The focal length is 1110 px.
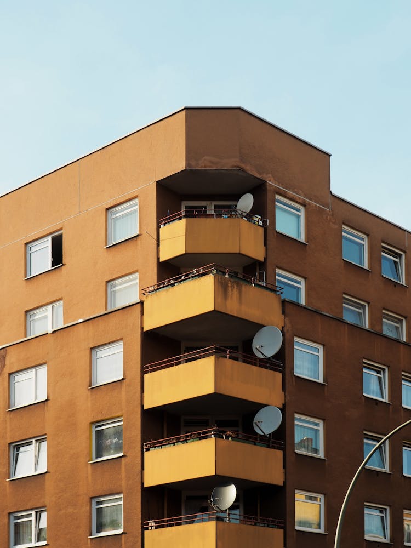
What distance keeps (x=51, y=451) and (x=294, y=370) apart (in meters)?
8.61

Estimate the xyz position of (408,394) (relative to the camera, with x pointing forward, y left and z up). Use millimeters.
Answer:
(40531, -7426, -4419)

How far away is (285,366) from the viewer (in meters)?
35.3

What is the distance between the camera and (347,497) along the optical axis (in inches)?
1123

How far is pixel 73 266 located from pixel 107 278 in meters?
2.02

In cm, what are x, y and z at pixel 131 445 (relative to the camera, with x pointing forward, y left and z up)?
(3428, 228, -530)

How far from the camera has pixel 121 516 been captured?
112 ft

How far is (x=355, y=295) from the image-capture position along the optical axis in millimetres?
39875

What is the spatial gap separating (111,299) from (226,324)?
4895 mm

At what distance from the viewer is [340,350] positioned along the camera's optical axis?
3766 centimetres

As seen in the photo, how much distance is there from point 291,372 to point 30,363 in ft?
31.2

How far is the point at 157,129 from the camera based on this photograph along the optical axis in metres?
37.6

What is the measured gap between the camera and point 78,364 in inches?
1462

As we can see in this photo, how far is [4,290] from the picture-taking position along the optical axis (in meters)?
41.8

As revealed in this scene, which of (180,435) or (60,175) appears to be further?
(60,175)

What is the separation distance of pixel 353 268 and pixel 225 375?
28.9 feet

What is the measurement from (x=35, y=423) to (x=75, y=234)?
22.4ft

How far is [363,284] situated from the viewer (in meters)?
40.3

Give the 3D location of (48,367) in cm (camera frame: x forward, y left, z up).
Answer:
(3825, 542, -322)
